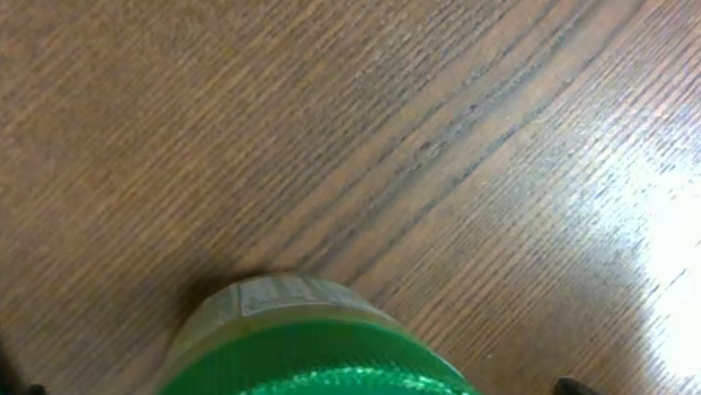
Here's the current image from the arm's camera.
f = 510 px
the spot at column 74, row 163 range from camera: 13.3 centimetres
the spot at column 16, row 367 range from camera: 12.8 centimetres
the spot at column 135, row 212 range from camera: 13.6 centimetres
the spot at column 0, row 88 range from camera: 12.9 centimetres
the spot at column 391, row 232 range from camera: 15.1 centimetres
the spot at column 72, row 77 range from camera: 13.3 centimetres
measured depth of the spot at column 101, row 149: 13.4 centimetres
